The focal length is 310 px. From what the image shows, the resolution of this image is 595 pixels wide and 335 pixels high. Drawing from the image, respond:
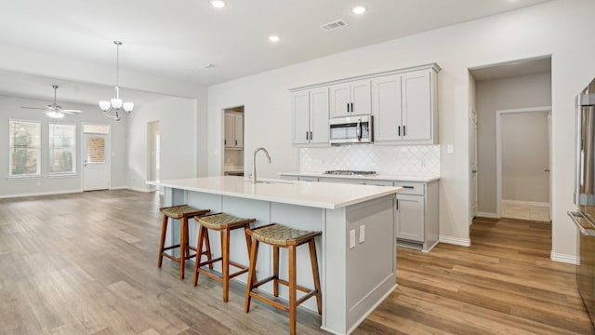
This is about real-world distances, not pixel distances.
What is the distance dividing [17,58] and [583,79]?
7.53 m

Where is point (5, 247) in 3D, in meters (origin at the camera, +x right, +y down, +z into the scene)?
(-3.76, 1.03, 3.94)

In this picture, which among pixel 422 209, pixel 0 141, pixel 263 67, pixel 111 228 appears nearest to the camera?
pixel 422 209

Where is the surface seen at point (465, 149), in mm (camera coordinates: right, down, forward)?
(2151, -232, 3932)

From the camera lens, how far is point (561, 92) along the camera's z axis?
131 inches

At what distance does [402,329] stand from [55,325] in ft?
7.87

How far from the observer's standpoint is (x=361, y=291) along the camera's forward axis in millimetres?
2213

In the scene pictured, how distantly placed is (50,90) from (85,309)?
301 inches

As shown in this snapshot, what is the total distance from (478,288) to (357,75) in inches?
127

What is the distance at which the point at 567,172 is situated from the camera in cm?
332

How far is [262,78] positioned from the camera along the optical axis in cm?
622

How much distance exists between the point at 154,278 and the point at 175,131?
622cm

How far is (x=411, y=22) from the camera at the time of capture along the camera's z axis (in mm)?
3918

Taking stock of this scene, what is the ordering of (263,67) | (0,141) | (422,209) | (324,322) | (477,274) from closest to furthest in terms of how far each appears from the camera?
(324,322) → (477,274) → (422,209) → (263,67) → (0,141)

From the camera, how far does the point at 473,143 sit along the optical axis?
18.2 ft

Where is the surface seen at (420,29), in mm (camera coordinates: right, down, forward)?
(1655, -1855, 4121)

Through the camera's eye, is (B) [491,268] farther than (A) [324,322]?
Yes

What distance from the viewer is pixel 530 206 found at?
22.6 ft

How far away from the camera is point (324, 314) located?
2090 mm

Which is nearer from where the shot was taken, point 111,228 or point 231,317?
point 231,317

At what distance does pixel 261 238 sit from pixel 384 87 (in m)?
2.95

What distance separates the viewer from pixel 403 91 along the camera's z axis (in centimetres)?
404
